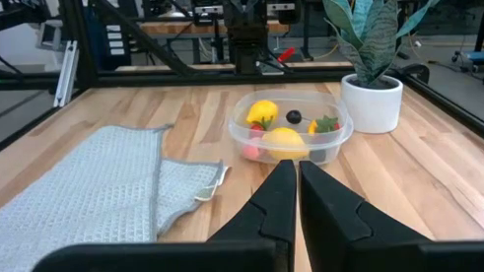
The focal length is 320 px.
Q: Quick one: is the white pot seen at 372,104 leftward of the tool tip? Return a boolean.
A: false
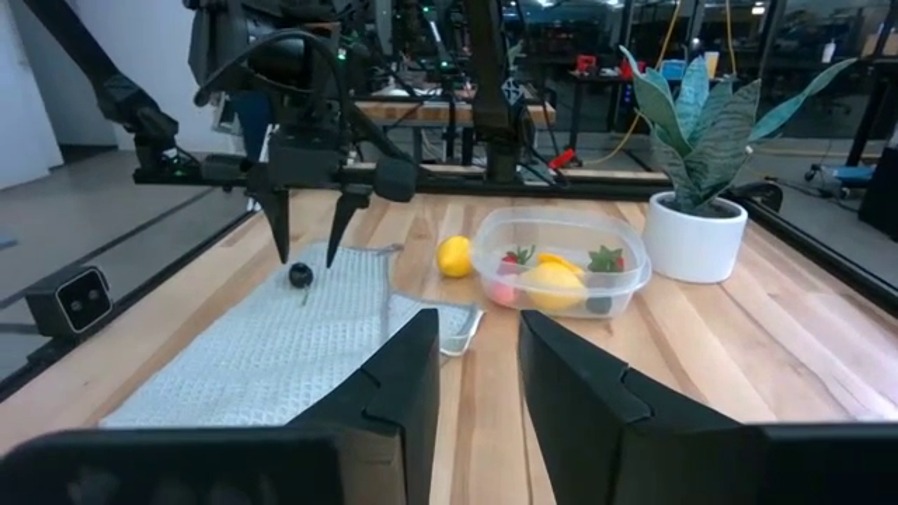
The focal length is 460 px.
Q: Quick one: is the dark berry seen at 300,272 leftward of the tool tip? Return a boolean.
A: true
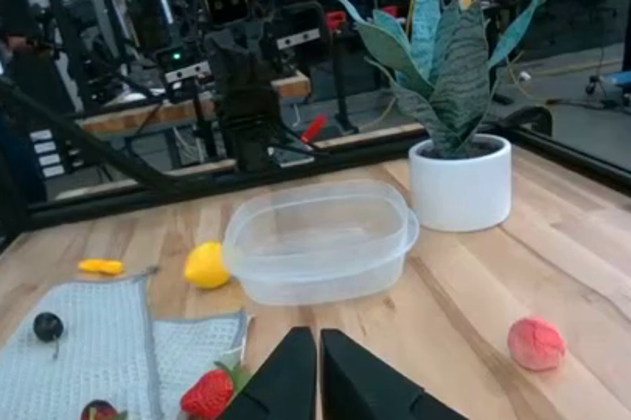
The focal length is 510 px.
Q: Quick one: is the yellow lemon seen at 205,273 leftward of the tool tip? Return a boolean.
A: true
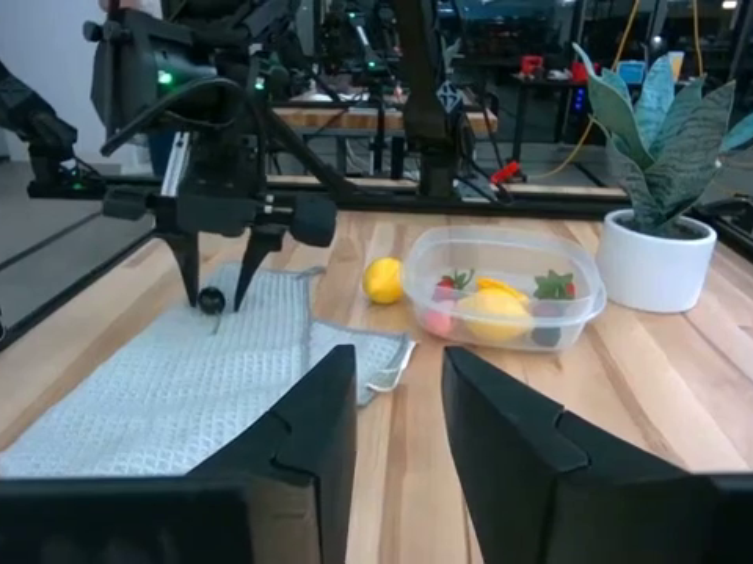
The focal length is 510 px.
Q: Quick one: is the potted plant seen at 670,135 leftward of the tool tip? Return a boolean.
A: false
